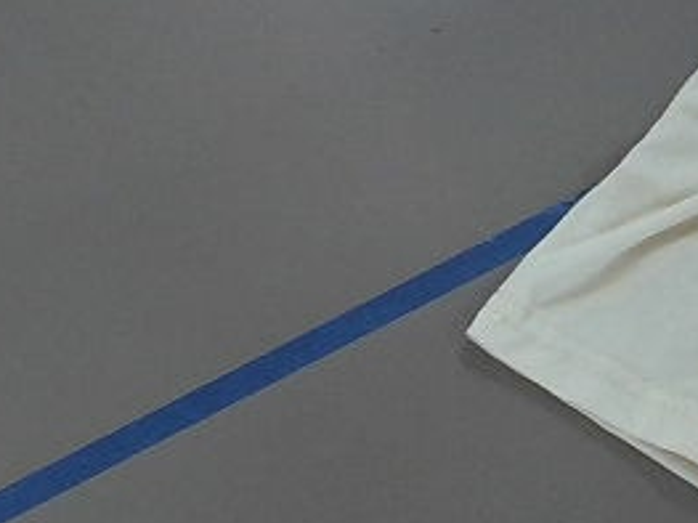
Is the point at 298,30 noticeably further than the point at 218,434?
Yes

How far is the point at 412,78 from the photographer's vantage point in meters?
0.43

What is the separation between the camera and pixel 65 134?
1.376ft

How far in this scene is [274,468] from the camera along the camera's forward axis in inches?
15.50

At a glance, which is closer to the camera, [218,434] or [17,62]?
[218,434]

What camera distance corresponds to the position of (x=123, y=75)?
427 mm

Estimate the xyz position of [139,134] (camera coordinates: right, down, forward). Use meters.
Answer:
(-0.072, -0.044, 0.421)

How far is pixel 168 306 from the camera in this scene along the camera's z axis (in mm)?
406

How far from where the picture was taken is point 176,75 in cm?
42.8

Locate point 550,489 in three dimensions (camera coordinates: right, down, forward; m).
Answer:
(0.064, 0.073, 0.399)

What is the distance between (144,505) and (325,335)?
0.264ft

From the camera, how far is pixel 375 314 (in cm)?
41.1

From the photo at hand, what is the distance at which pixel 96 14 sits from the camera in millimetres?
432

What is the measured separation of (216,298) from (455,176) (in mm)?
92

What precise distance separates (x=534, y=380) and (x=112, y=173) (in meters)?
0.16

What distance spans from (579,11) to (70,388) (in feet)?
0.73

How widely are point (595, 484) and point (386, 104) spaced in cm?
14.6

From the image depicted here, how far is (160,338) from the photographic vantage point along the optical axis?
40.3 cm

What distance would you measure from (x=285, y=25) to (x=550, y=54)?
94mm

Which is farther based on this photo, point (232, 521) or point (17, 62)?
point (17, 62)

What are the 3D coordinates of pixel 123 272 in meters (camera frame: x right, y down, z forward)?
(-0.075, 0.004, 0.408)
